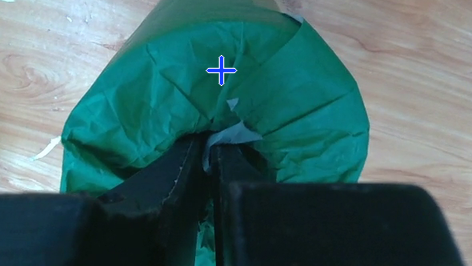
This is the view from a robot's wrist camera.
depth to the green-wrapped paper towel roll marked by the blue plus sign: 11 cm
